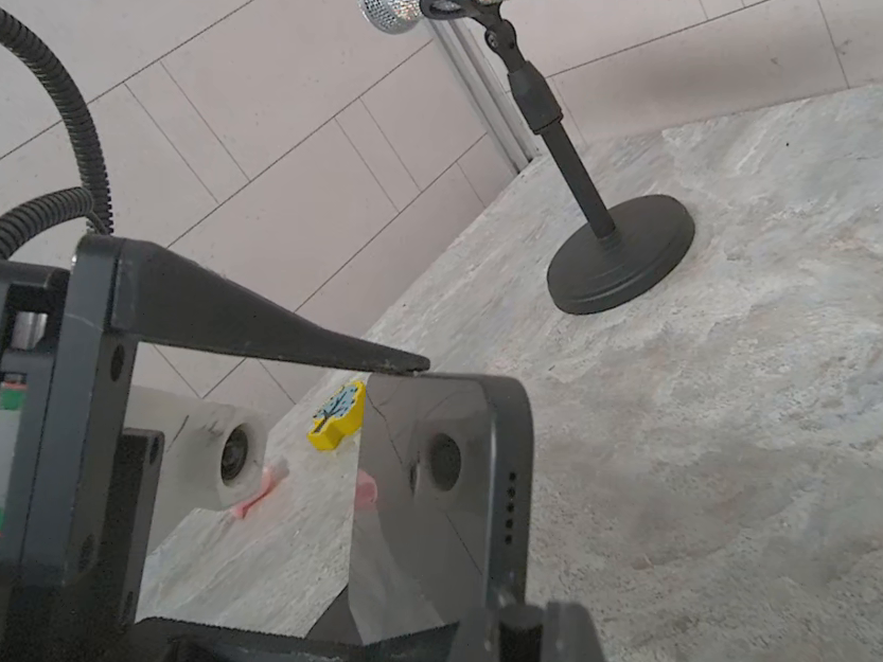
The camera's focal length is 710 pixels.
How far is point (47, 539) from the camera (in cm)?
15.1
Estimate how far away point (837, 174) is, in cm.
45.7
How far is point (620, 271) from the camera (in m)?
0.482
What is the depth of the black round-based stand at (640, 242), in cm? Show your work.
Real size ≈ 11.2 cm
Edges: (552, 296), (689, 213)
Size in pixels = sqrt((689 - 552)^2 + (296 - 213)^2) = 160 px
Depth = focal length * real size / size in pixels = 710 * 11.2 / 160 = 49.7 cm
